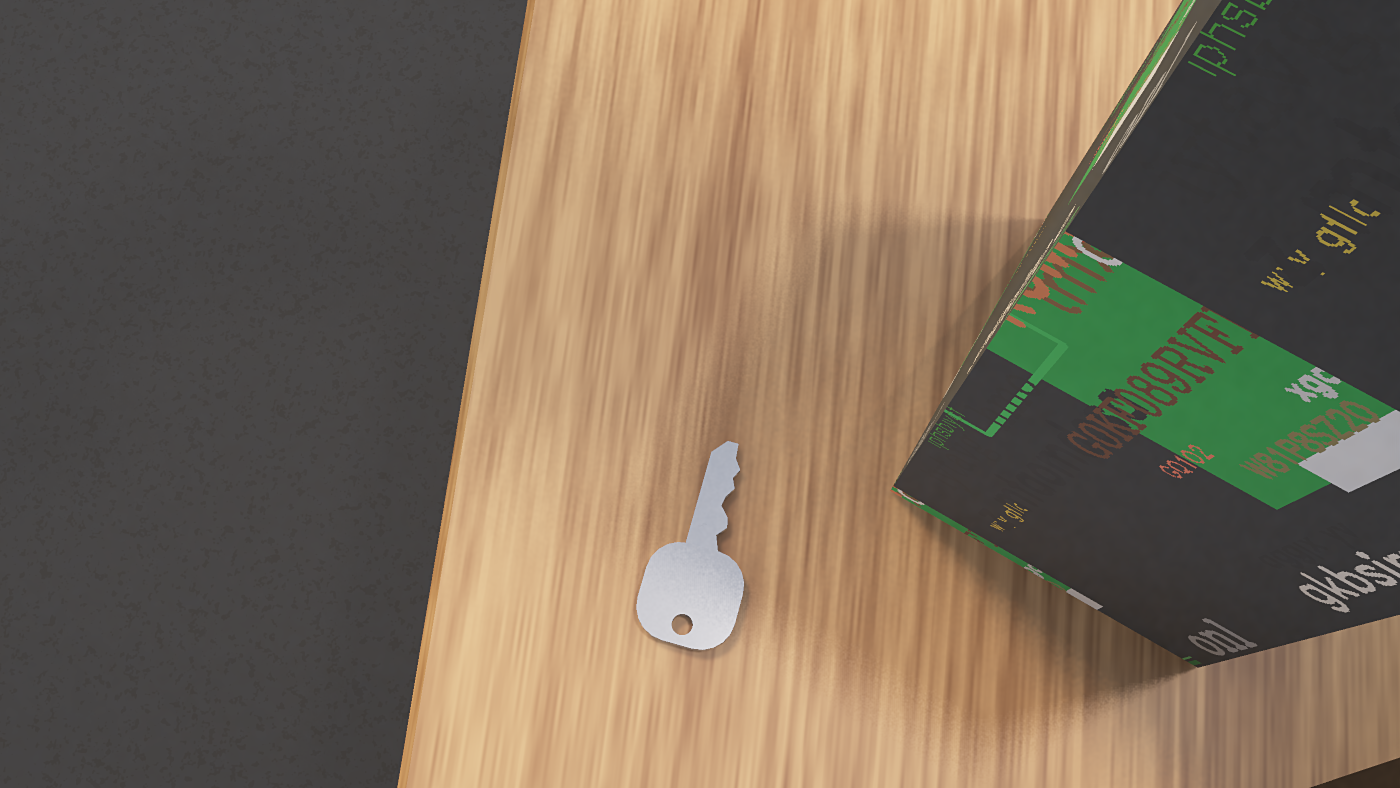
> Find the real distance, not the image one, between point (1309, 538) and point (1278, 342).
The estimated distance from point (1278, 342) to point (1309, 538) is 2.0 inches.
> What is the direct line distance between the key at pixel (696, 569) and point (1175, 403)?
In the real scene, the key at pixel (696, 569) and point (1175, 403) are separated by 4.7 inches, point to point.
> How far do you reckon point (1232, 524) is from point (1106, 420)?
The straight-line distance between point (1232, 524) and point (1106, 420) is 1.0 inches.
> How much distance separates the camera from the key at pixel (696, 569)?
The camera depth at the key at pixel (696, 569) is 10.8 inches.
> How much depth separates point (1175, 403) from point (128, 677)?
In this image, point (128, 677) is behind point (1175, 403) by roughly 28.3 inches.
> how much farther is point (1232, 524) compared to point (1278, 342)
The camera's distance to point (1232, 524) is greater than its distance to point (1278, 342) by 2.0 inches.
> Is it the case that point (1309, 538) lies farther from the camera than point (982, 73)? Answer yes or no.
No.
